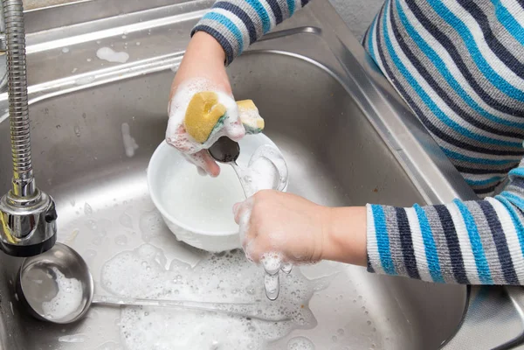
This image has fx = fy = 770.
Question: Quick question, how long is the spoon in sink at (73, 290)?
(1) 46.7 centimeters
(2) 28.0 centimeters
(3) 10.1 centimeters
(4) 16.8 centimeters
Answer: 2

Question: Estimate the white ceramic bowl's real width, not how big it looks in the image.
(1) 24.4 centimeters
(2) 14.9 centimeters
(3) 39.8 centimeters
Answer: 2

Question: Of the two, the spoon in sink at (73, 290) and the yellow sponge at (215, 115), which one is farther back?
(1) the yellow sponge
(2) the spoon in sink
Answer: 2

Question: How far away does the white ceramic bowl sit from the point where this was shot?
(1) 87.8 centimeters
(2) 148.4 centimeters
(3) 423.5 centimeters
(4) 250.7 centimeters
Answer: 1

